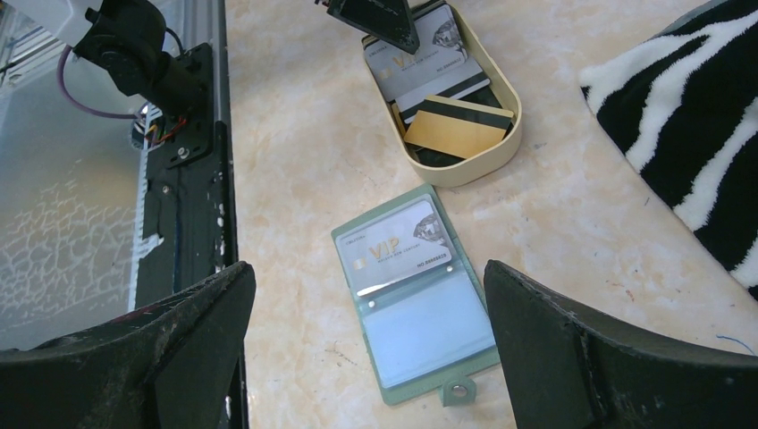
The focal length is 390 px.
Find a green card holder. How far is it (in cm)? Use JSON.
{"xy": [420, 304], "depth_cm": 30.8}
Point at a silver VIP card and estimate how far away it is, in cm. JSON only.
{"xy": [392, 246], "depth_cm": 32.7}
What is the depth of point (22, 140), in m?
0.65
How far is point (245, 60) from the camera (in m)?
0.52
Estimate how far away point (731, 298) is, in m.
0.25
